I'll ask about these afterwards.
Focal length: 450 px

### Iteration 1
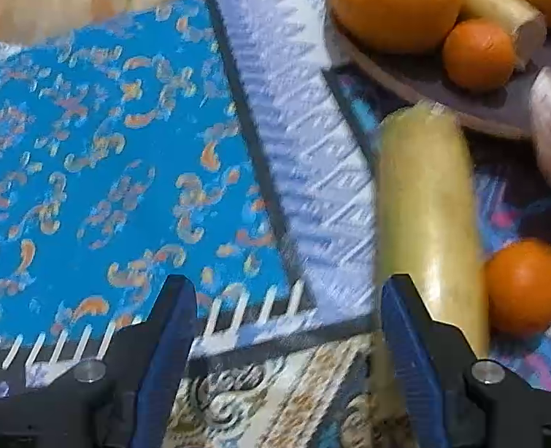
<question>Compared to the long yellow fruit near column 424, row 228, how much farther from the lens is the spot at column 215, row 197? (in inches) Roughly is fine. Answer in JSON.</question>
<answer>{"answer_in": 2}</answer>
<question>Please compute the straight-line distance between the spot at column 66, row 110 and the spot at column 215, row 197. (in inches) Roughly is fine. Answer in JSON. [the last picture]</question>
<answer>{"answer_in": 4}</answer>

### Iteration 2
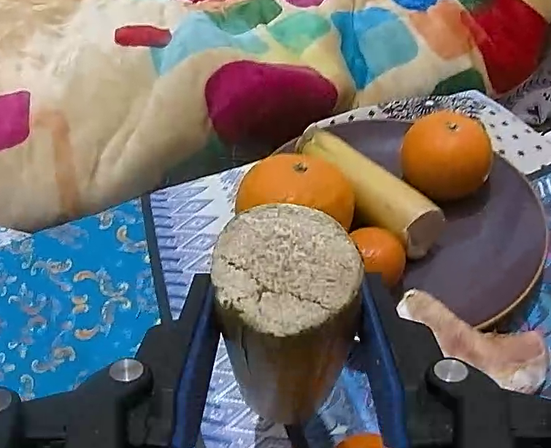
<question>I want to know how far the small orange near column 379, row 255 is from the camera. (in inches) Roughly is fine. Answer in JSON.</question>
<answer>{"answer_in": 9}</answer>
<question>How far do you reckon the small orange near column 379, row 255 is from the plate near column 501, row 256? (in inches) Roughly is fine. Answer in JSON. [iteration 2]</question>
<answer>{"answer_in": 3}</answer>
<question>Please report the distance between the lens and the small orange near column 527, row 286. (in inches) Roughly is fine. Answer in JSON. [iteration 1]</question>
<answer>{"answer_in": 5}</answer>
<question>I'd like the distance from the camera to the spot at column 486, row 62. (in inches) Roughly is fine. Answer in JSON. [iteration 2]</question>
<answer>{"answer_in": 22}</answer>
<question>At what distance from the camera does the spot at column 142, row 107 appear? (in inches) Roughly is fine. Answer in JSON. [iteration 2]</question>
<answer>{"answer_in": 19}</answer>
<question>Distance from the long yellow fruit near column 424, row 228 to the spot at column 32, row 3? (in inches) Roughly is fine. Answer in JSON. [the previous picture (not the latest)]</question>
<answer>{"answer_in": 17}</answer>
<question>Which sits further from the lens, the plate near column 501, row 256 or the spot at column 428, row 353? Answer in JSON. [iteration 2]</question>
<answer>{"answer": "plate near column 501, row 256"}</answer>
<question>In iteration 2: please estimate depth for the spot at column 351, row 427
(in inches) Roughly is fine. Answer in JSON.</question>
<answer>{"answer_in": 8}</answer>
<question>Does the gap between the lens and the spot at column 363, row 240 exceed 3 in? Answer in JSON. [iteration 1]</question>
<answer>{"answer": true}</answer>
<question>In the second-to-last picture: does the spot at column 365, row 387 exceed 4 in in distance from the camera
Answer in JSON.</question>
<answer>{"answer": true}</answer>
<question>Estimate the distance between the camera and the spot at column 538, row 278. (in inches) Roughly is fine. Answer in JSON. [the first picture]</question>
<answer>{"answer_in": 5}</answer>
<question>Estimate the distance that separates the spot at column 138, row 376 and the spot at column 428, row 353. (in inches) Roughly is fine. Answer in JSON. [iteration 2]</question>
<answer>{"answer_in": 2}</answer>
